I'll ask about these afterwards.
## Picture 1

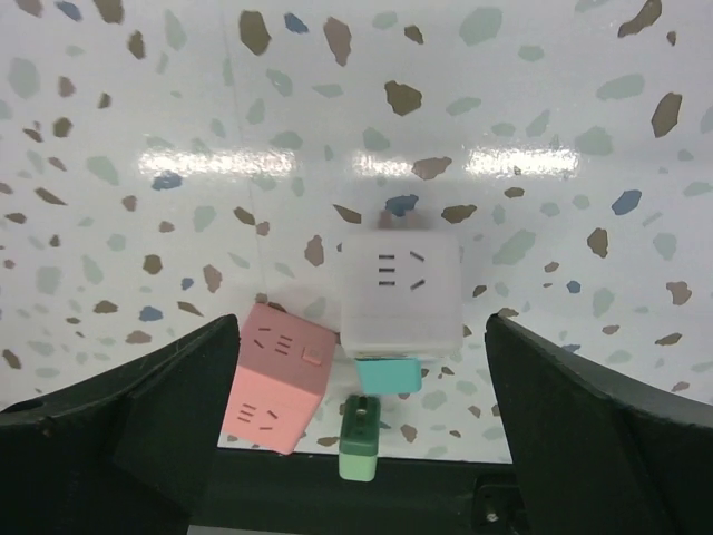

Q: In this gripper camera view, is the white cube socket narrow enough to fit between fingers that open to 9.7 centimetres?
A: yes
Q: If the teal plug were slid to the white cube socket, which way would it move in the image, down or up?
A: up
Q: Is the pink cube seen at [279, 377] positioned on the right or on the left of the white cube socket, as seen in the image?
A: left
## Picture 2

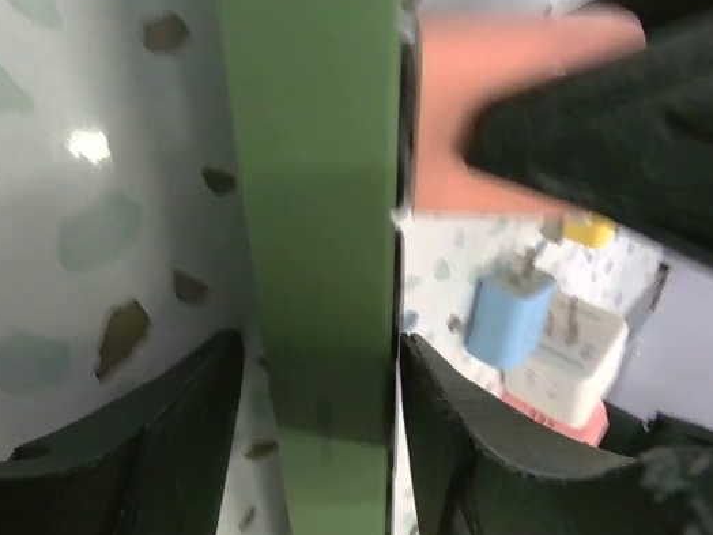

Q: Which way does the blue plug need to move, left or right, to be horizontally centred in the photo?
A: left
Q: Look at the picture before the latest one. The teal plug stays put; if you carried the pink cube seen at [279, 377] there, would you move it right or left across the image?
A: right
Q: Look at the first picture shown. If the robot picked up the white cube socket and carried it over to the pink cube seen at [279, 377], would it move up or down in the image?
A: down
